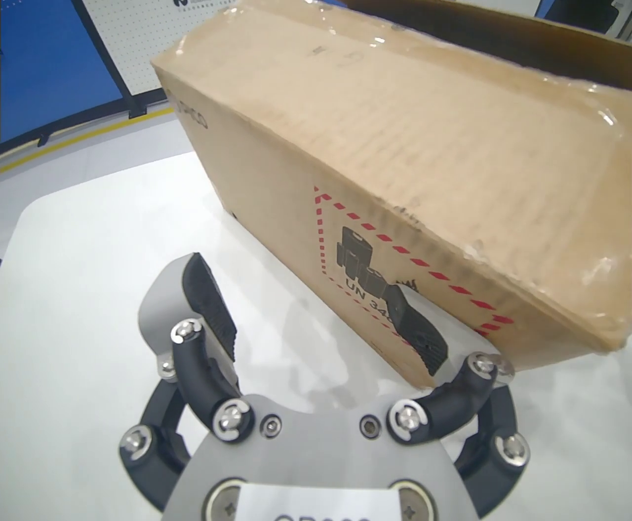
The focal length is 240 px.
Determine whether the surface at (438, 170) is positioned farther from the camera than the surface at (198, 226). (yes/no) no
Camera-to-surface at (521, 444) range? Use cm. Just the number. 6.0
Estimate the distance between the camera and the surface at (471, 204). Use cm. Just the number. 7.8
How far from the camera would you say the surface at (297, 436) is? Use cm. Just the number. 5.5
